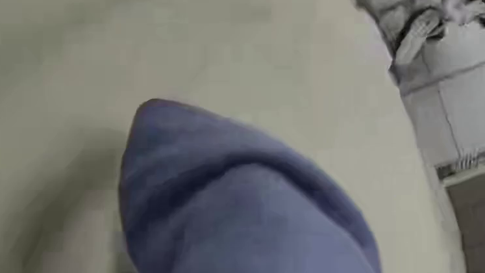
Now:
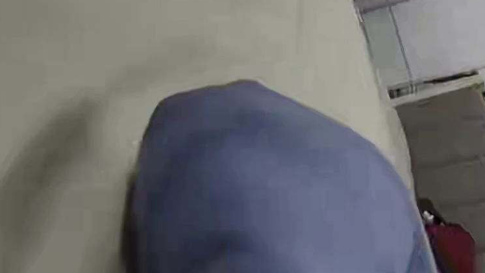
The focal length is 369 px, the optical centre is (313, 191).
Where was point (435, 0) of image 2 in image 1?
[477, 74]
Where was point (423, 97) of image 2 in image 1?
[474, 174]
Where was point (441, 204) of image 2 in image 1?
out of view
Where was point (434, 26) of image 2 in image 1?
[478, 100]
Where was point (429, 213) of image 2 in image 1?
out of view
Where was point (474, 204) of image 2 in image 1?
out of view
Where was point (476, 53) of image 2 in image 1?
out of view
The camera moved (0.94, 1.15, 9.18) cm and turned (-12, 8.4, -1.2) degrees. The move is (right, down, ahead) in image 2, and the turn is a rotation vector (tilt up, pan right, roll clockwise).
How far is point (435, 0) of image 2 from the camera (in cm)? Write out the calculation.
Match in image 1: (477, 74)
Lens distortion: too large to triangulate
Estimated depth ≈ 302.3 cm
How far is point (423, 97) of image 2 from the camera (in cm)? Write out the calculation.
Match in image 1: (474, 174)
Lens distortion: too large to triangulate
Estimated depth ≈ 135.9 cm
